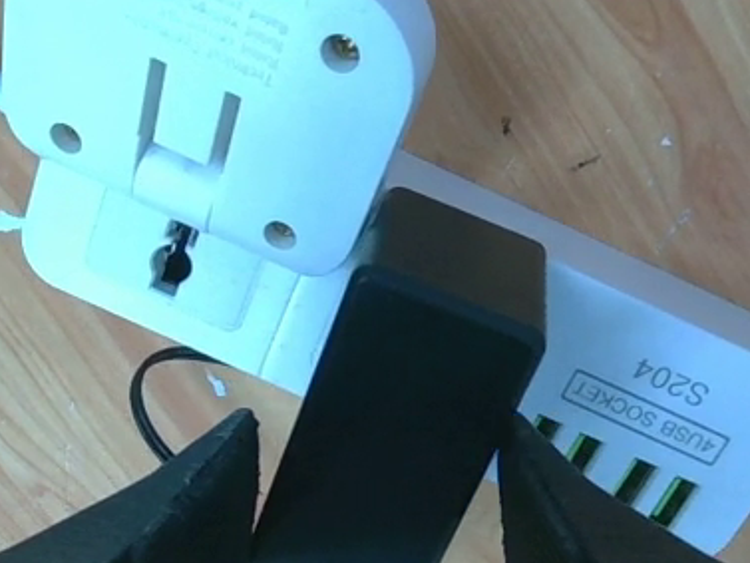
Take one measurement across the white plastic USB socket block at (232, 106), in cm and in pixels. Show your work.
Physical size ≈ 6.4 cm
Edge pixels: (4, 1), (383, 176)
Apparent size = √((383 − 4)² + (176 − 1)²) = 417 px
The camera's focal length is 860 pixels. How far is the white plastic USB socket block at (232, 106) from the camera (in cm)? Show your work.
Distance = focal length × physical size / apparent size = 860 × 6.4 / 417 = 13.2 cm
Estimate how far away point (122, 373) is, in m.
0.215
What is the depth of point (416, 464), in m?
0.130
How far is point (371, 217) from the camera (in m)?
0.143
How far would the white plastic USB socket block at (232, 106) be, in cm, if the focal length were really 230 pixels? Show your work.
Distance = focal length × physical size / apparent size = 230 × 6.4 / 417 = 3.5 cm
